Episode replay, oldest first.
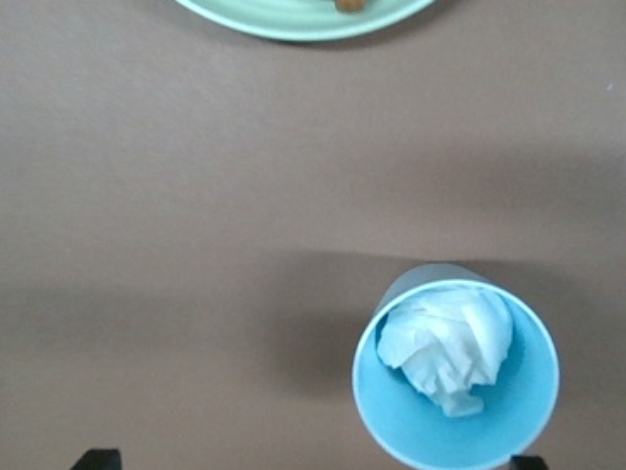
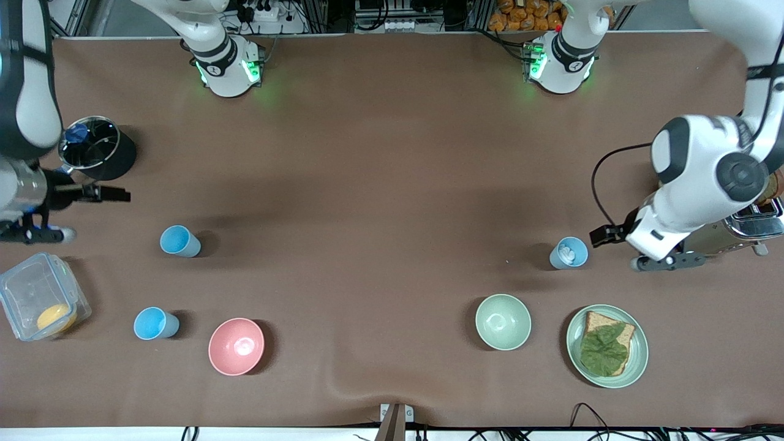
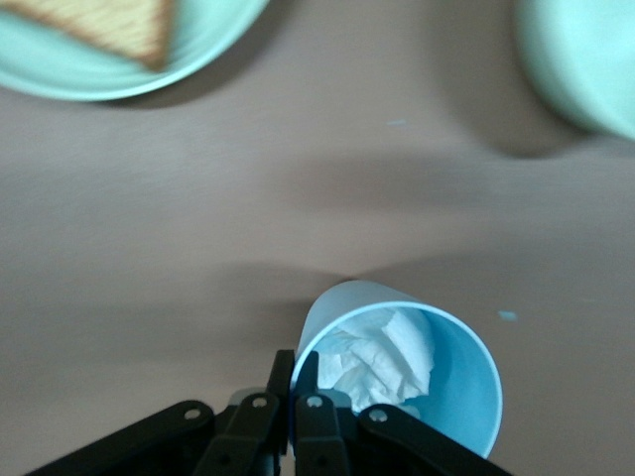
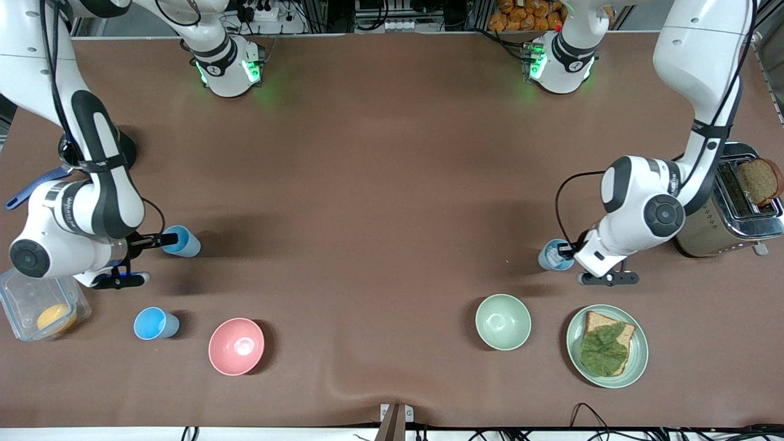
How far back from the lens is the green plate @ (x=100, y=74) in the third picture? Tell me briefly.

Depth: 18.1 centimeters.

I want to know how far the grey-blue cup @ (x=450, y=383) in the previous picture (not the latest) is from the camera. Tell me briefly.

Roughly 17.1 centimeters from the viewpoint.

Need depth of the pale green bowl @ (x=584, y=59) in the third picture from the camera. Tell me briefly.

Looks like 19.2 centimeters.

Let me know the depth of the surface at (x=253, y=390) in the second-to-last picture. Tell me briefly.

13.0 centimeters.

